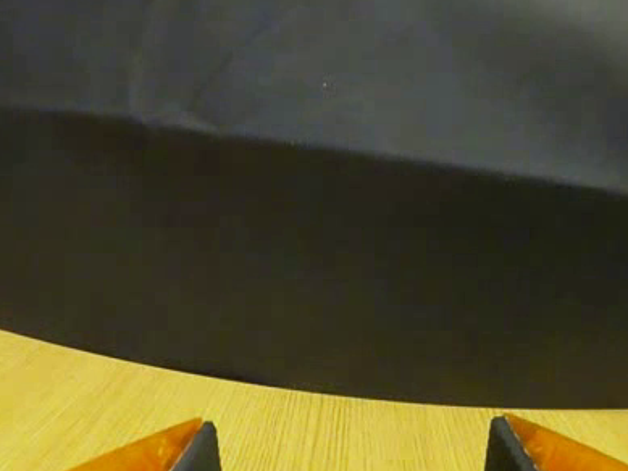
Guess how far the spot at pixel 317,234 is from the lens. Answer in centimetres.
27.9 centimetres
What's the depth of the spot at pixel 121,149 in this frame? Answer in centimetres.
27.7 centimetres
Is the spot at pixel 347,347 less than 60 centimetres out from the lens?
yes
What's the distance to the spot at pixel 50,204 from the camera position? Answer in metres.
0.292 metres
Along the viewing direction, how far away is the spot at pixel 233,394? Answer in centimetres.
31.0 centimetres
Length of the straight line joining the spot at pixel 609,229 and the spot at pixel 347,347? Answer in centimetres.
17.2 centimetres
